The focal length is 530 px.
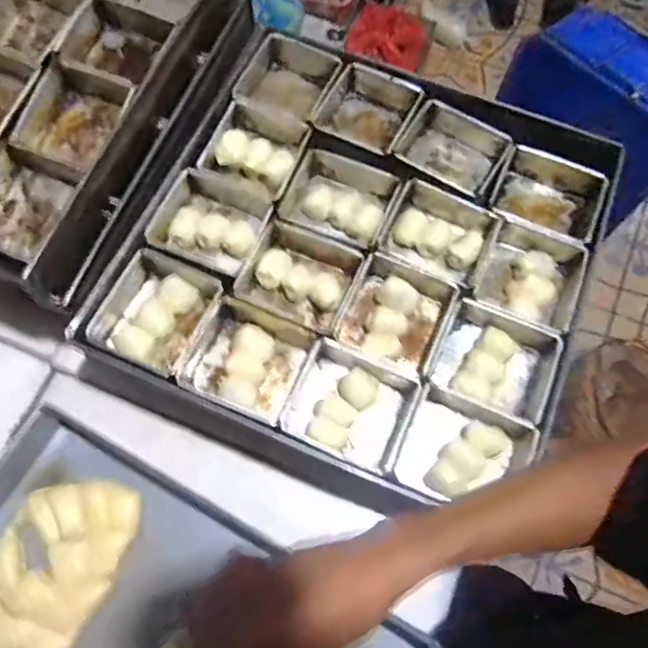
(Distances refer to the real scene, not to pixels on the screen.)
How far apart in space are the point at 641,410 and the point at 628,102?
2.048 ft

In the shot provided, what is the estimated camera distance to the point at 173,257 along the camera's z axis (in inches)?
21.09

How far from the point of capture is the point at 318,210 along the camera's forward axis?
60.7 centimetres

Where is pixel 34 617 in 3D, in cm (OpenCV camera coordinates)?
(-28.5, 28.9, 49.5)

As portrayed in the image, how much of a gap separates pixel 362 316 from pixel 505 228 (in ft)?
0.624

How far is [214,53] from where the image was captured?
0.631m

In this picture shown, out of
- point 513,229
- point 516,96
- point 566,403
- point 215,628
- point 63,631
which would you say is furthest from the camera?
point 516,96

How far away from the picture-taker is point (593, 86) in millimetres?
1166

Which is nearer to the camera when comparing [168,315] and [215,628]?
[215,628]

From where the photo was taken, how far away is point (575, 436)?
39.84 inches

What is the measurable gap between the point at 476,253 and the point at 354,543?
1.100 feet

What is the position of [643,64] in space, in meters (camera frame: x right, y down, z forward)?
(0.653, -0.529, 1.145)

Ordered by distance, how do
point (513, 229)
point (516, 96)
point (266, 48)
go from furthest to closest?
1. point (516, 96)
2. point (266, 48)
3. point (513, 229)

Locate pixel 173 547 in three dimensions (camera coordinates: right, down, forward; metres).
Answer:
(-0.160, 0.238, 0.544)

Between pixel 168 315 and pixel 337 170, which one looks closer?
pixel 168 315

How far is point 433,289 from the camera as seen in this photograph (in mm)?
557

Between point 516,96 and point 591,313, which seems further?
point 591,313

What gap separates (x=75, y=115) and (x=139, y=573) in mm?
498

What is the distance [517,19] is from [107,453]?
7.074 feet

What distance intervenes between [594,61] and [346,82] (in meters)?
0.752

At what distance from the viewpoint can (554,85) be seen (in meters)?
1.238

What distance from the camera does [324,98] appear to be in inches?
25.62

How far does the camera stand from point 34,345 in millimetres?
601
